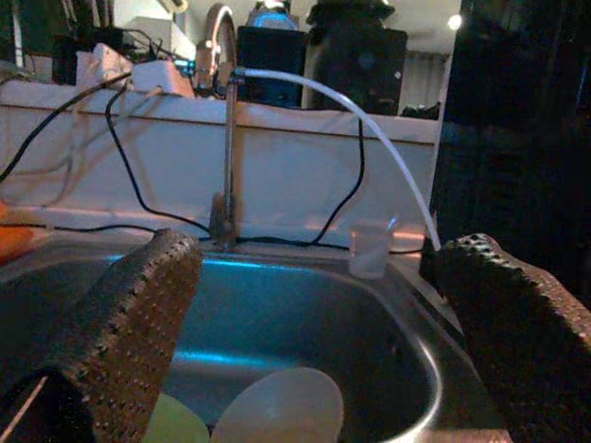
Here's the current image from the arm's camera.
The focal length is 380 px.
what's the real distance point <514, 335> to point <534, 181>

About 289 mm

Which has the lower depth value, point <87, 161> or point <459, 186>?

Point <459, 186>

Distance from camera: which is greater, the faucet at <231, 129> or point <534, 181>?

The faucet at <231, 129>

nearer the camera? point <126, 209> or point <514, 335>

Point <514, 335>

Between the faucet at <231, 129> and point <126, 209>, what's the distance?

About 234 mm

For this image, is the camera closer to point <279, 225> or not, when compared with point <35, 290>? Write 1 for yes and 0 for no.

0

what is distance between point <459, 186> and point <35, 290>

About 530 mm

